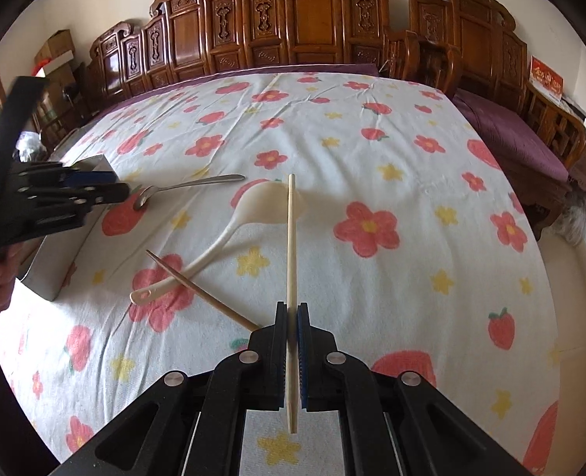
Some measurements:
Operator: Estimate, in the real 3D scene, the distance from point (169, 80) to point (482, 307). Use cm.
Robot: I'd say 164.7cm.
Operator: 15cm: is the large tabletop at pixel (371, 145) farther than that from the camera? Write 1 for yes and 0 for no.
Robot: 1
